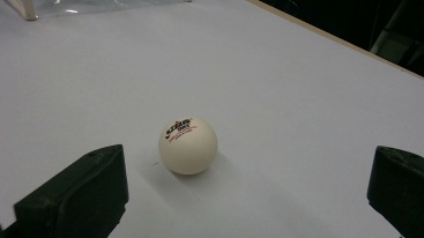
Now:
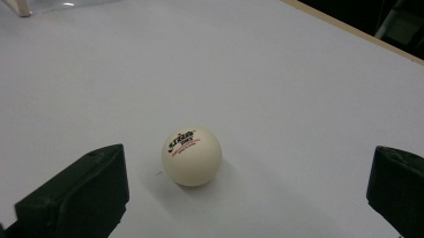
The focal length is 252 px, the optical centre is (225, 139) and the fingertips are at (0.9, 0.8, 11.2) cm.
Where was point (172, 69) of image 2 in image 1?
[171, 71]
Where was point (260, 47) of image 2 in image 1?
[257, 55]
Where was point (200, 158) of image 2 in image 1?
[196, 148]
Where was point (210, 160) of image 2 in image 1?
[206, 149]
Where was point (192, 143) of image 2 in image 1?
[189, 130]
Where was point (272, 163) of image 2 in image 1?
[266, 158]
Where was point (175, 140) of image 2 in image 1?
[172, 127]
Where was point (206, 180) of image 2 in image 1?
[201, 169]
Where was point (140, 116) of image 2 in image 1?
[139, 111]
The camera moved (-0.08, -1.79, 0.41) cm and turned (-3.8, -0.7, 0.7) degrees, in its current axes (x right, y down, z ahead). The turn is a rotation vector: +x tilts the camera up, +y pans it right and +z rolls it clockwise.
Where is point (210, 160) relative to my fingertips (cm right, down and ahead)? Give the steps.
Same point in image 1: (206, 149)
Lens distortion: small
Without the rotation = (206, 149) rotated by (3.8, 0.7, -0.7) degrees = (209, 132)
Shift in y = 132 - 160 = -28 px
Pixels from centre = 132 - 139 = -7 px
Depth = (focal length · move down - pixels from centre · move ahead) / shift = (252 · (-1.79) - (-7) · 0.41) / (-28) = (-451.08 - (-2.87)) / (-28) = -448.21 / (-28) = 16.0 cm
Right of the camera = (x - centre x) · depth / focal length = (210 - 225) · 16.0 / 252 = -1.0 cm
Down from the camera = (y - centre y) · depth / focal length = (160 - 139) · 16.0 / 252 = 1.3 cm
Offset = (right, down, depth) - fingertips = (-1.0, 1.3, 16.0) - (0.9, 0.8, 11.2) = (-1.9, 0.5, 4.8) cm
Between the fingers? no
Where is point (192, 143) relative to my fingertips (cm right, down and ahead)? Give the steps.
Same point in image 1: (189, 130)
Lens distortion: small
Without the rotation = (189, 130) rotated by (3.8, 0.7, -0.7) degrees = (192, 114)
Shift in y = 114 - 143 = -29 px
Pixels from centre = 114 - 139 = -25 px
Depth = (focal length · move down - pixels from centre · move ahead) / shift = (252 · (-1.79) - (-25) · 0.41) / (-29) = (-451.08 - (-10.25)) / (-29) = -440.83 / (-29) = 15.2 cm
Right of the camera = (x - centre x) · depth / focal length = (192 - 225) · 15.2 / 252 = -2.0 cm
Down from the camera = (y - centre y) · depth / focal length = (143 - 139) · 15.2 / 252 = 0.2 cm
Offset = (right, down, depth) - fingertips = (-2.0, 0.2, 15.2) - (0.9, 0.8, 11.2) = (-2.9, -0.6, 4.0) cm
Between the fingers? no
